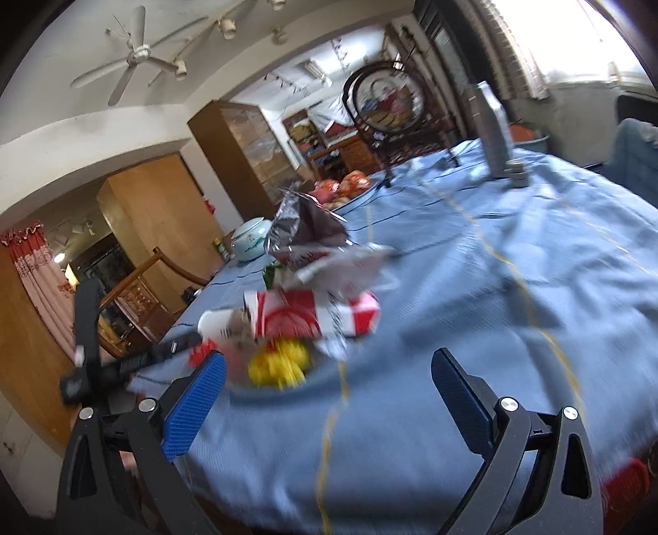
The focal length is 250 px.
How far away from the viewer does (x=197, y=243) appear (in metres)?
2.36

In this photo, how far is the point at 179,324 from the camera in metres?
0.55

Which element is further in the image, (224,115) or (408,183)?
(224,115)

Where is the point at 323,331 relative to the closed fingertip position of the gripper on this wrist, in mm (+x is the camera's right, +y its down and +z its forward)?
(-8, 7, 82)

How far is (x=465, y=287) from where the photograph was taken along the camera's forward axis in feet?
0.70

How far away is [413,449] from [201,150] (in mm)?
3104

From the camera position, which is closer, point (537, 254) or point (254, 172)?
point (537, 254)

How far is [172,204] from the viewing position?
2.15 metres

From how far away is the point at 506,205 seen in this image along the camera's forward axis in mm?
296

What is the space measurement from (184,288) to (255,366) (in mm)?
2222

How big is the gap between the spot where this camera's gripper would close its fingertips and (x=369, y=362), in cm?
7.9

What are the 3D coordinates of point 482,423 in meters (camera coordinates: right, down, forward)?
(0.053, 0.050, 0.067)

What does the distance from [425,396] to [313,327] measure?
0.351 feet

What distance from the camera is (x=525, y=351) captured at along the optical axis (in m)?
0.13

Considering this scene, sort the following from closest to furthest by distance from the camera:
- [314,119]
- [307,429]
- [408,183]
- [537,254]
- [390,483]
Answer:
[390,483] → [307,429] → [537,254] → [408,183] → [314,119]

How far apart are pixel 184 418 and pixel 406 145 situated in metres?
0.76

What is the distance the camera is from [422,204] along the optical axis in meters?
0.46

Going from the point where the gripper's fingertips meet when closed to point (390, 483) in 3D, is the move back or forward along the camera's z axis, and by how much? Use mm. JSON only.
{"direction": "back", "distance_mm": 24}

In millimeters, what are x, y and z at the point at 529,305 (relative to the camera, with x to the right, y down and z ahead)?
(155, 21, 153)

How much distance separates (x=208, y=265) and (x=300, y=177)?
191.8 cm

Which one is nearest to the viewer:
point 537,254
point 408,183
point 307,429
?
point 307,429

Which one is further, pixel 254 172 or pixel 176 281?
pixel 254 172

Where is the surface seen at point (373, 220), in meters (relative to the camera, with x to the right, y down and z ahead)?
(0.085, -0.120, 0.504)

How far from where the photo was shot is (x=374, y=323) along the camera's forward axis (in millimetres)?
241

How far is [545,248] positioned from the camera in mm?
193

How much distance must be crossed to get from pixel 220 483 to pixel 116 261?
437.0 cm

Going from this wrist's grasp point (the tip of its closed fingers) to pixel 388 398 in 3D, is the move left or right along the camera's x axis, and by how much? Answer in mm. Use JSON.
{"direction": "right", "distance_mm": 39}
